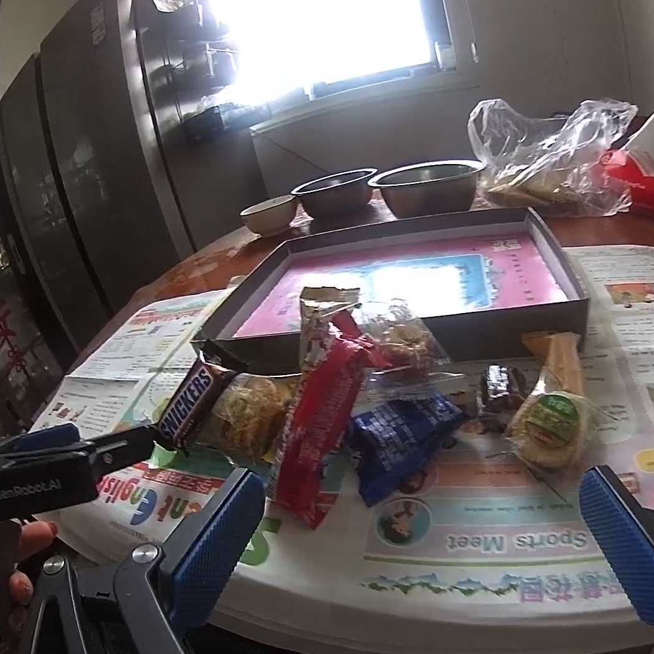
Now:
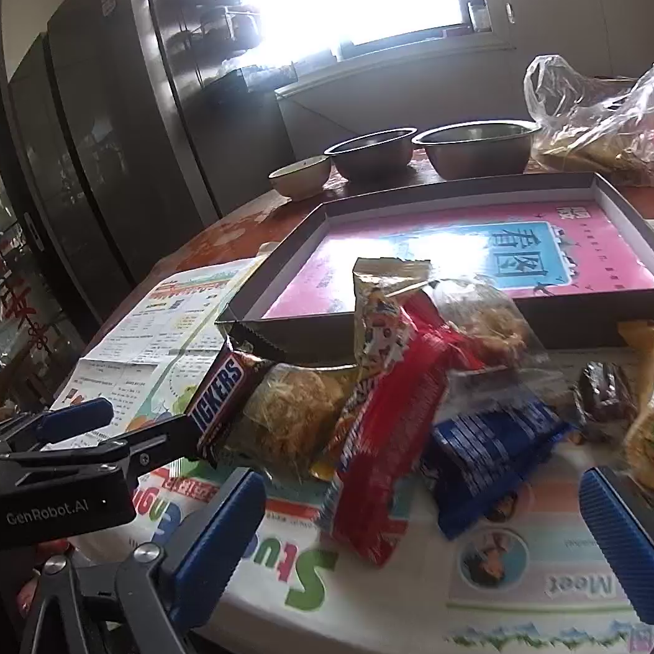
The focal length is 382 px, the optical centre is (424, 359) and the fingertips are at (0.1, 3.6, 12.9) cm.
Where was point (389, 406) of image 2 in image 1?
[314, 396]
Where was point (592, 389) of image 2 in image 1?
[487, 386]
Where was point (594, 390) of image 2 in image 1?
[488, 387]
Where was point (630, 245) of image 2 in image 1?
[550, 270]
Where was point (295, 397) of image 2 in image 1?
[252, 398]
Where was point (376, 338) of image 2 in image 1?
[313, 348]
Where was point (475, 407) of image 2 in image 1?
[388, 401]
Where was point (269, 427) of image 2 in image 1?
[231, 422]
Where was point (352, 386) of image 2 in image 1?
[296, 387]
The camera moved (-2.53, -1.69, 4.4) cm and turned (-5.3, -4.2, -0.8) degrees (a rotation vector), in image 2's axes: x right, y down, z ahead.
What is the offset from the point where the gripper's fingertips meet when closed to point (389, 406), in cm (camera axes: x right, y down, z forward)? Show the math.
In image 1: (314, 396)
Lens distortion: small
Corrected for the turn = (314, 396) rotated by (5.3, 4.2, 0.8) degrees = (344, 359)
Disparity in y = 359 - 406 = -47 px
Pixels from centre = 359 - 359 = 0 px
Depth = (focal length · move down - pixels from centre · move ahead) / disparity = (382 · (-1.69) - 0 · 4.4) / (-47) = (-645.58 - 0) / (-47) = -645.58 / (-47) = 13.7 cm
Right of the camera = (x - centre x) · depth / focal length = (389 - 424) · 13.7 / 382 = -1.3 cm
Down from the camera = (y - centre y) · depth / focal length = (406 - 359) · 13.7 / 382 = 1.7 cm
Offset = (right, down, depth) - fingertips = (-1.3, 1.7, 13.7) - (0.1, 3.6, 12.9) = (-1.4, -1.9, 0.8) cm
Between the fingers? maybe
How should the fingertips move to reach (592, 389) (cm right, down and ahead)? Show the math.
In image 1: (487, 386)
Lens distortion: too large to triangulate
Estimated depth ≈ 15.7 cm
Right of the camera ≈ 7.4 cm
Down from the camera ≈ 1.3 cm
Offset = (right, down, depth) - fingertips = (7.4, 1.3, 15.7) - (0.1, 3.6, 12.9) = (7.3, -2.3, 2.8) cm
Between the fingers? no
